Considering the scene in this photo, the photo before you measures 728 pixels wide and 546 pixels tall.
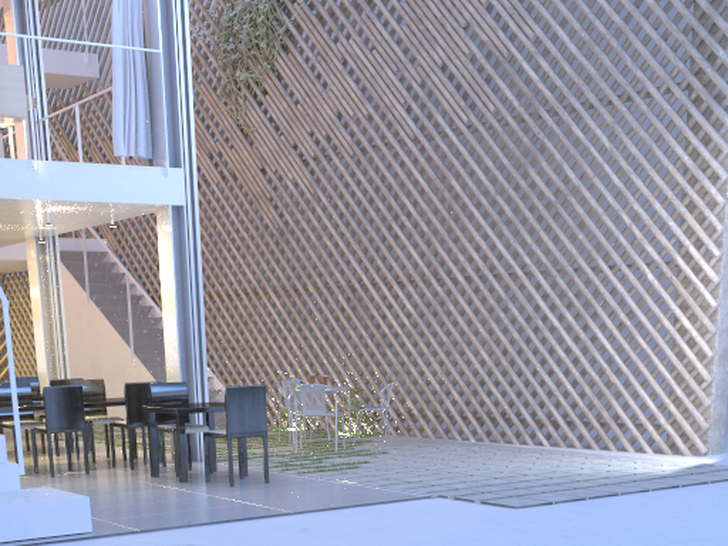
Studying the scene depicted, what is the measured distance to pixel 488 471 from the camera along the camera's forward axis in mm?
5363

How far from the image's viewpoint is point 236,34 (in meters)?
8.59

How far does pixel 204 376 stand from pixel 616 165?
3.07 meters

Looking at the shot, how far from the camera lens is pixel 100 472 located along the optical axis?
566 cm

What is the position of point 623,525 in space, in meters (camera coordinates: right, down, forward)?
(0.85, 0.79, 3.82)

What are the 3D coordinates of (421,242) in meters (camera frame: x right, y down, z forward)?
(0.33, -0.15, 7.35)

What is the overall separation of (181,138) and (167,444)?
188 cm

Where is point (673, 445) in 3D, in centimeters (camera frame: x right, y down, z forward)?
(157, 85, 608)

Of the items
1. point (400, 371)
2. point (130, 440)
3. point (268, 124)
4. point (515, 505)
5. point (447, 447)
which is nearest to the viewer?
point (515, 505)

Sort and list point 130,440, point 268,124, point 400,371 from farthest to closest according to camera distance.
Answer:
point 268,124 → point 400,371 → point 130,440

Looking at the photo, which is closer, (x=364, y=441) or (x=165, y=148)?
(x=165, y=148)

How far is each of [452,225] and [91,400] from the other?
2.32m

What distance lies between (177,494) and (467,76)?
325 centimetres

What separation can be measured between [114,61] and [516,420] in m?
2.73

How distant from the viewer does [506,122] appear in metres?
7.05

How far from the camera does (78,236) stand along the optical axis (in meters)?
10.4

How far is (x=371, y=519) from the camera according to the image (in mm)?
4055

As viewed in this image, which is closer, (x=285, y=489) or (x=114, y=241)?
(x=285, y=489)

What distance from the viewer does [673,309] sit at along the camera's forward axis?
19.8ft

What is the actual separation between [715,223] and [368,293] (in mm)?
4297

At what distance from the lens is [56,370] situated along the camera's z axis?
764cm

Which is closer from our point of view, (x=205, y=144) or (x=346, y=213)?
(x=346, y=213)

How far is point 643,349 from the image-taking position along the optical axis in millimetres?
6148
